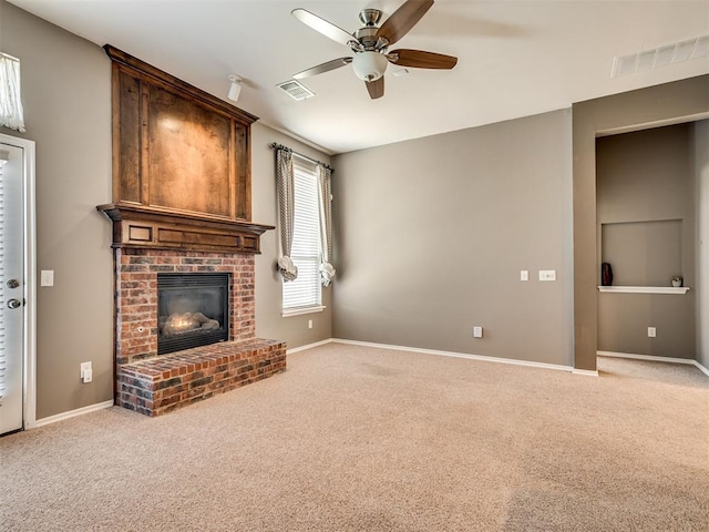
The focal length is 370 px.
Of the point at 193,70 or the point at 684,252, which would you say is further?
the point at 684,252

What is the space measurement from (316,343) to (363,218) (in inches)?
80.3

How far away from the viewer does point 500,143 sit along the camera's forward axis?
476 centimetres

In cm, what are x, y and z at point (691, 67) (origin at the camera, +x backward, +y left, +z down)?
(-347, -313, -185)

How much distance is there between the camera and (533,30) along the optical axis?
292cm

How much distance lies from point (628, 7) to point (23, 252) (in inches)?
184

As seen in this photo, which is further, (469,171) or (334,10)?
(469,171)

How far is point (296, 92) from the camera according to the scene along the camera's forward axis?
389 centimetres

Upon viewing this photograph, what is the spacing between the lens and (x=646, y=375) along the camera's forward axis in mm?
4109

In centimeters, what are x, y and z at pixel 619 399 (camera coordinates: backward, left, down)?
(-332, -236, 118)

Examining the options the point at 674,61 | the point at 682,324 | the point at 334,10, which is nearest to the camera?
the point at 334,10

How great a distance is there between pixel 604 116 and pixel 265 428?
4596 mm

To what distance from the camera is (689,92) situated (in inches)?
146

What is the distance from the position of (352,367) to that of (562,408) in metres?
2.19

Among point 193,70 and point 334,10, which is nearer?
point 334,10

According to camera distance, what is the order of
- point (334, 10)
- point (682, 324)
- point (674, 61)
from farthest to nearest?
point (682, 324) → point (674, 61) → point (334, 10)

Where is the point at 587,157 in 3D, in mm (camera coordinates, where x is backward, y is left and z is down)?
(-4180, -2604, -1206)

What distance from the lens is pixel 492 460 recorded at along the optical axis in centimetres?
225

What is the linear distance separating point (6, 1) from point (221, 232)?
2290mm

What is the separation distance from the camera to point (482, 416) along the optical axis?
2.94 metres

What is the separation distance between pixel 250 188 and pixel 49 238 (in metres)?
2.19

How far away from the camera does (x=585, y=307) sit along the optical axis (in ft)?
13.7

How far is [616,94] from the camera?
401 centimetres
